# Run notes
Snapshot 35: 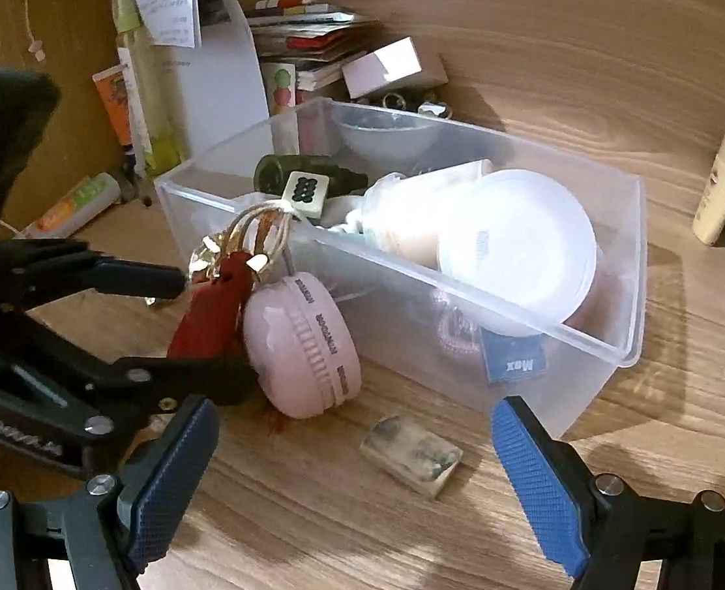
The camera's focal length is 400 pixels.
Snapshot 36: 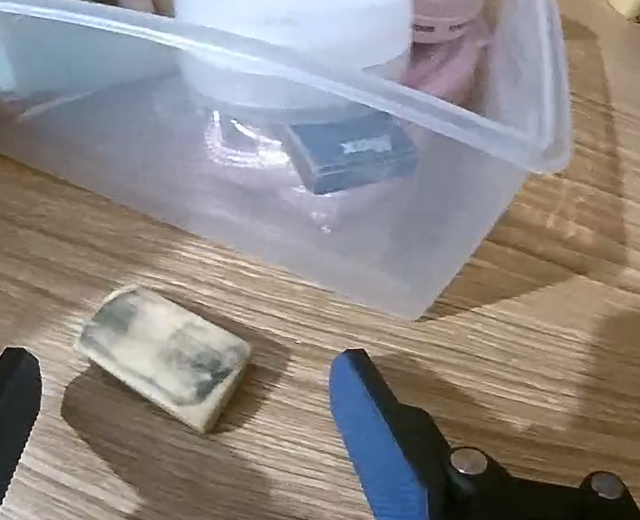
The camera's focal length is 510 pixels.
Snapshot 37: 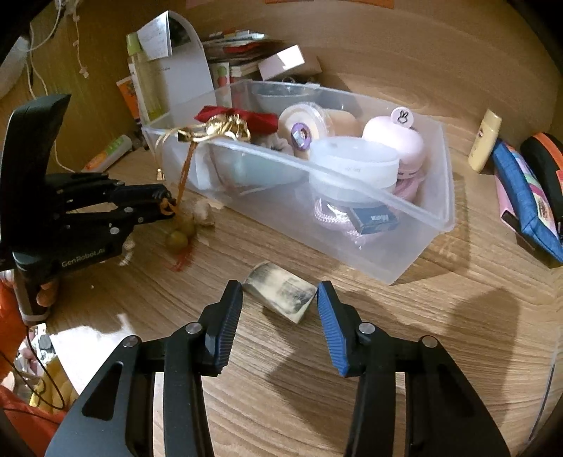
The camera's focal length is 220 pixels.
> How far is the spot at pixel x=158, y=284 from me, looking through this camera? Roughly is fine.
6 in
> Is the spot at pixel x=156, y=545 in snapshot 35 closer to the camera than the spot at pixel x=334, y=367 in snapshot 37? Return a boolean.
true
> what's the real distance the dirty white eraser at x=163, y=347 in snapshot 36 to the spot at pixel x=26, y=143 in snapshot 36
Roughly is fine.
3 in
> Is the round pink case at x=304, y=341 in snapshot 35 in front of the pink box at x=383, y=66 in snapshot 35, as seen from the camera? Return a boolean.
true
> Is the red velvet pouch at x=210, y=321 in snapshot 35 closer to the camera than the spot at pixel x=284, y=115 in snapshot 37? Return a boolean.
true
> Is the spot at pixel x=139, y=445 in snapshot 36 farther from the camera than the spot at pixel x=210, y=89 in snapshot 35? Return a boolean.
false
